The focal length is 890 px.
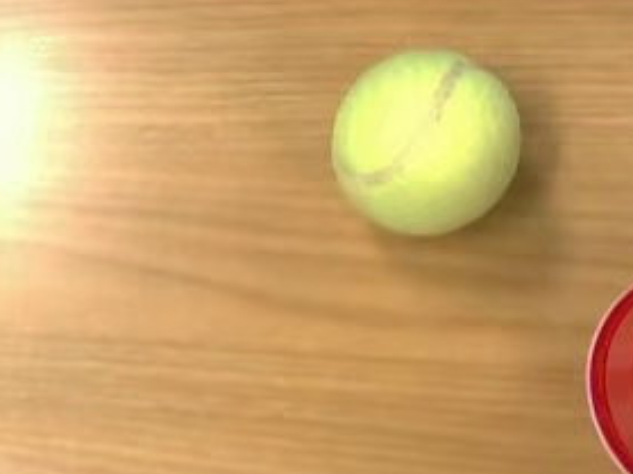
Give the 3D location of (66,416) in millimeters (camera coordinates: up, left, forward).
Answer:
(-70, 97, 330)

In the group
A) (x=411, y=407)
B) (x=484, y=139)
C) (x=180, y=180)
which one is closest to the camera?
(x=484, y=139)

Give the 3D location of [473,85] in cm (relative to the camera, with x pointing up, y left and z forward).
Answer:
(5.0, -5.0, 30.3)

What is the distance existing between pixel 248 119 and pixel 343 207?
55 mm

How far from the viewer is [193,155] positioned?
0.363 meters

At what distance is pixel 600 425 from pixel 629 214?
0.269 ft

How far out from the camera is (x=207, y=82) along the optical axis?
0.373 m

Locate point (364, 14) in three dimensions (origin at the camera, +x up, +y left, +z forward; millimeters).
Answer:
(93, -19, 381)

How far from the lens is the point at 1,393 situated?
13.08 inches

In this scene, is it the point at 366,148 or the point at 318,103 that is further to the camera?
the point at 318,103

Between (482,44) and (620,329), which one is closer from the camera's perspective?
(620,329)

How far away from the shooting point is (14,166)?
36.2 cm

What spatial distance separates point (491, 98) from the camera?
305 mm

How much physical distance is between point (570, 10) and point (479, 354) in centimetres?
14.9

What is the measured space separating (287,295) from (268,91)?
8.8cm

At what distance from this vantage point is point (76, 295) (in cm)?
34.5

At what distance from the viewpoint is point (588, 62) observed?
37.3cm

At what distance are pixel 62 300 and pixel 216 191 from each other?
0.250ft

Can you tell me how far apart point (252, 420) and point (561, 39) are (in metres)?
0.197

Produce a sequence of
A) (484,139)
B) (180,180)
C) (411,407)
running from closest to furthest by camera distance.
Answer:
(484,139), (411,407), (180,180)

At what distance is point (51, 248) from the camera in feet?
1.152

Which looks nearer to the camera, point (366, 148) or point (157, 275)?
point (366, 148)

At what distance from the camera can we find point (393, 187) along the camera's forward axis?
0.305 metres
